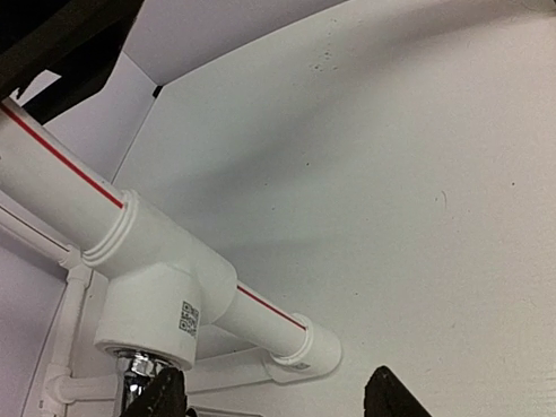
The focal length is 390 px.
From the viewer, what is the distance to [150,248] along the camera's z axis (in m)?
0.13

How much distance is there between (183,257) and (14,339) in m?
0.55

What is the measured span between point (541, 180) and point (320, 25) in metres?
0.40

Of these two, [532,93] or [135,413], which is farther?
[532,93]

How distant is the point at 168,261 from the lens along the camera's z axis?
13.4cm

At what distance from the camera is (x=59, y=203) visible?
0.11 metres

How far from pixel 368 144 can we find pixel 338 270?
12.2 cm

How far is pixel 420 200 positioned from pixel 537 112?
0.397 feet

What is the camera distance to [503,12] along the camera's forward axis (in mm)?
318

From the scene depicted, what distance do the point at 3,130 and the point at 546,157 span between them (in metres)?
0.30

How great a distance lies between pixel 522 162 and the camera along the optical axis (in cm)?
23.9

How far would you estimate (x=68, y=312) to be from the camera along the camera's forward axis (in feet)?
1.48

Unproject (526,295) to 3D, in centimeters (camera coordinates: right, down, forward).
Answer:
(15.0, 5.5, 19.6)

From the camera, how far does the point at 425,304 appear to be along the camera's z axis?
23.4 cm

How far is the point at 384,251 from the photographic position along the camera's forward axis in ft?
0.90

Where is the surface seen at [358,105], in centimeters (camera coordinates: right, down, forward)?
(8.2, -10.3, 37.4)

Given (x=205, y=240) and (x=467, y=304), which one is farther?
(x=205, y=240)

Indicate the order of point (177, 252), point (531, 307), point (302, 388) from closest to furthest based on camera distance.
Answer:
point (177, 252)
point (531, 307)
point (302, 388)

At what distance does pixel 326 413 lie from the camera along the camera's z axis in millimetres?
232

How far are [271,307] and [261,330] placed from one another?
13 millimetres

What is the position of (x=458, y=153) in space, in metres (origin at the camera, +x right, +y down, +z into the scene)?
(0.141, -0.042, 0.277)

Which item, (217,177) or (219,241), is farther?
(217,177)

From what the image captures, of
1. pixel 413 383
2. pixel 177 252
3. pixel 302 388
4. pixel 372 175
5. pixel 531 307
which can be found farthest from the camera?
pixel 372 175
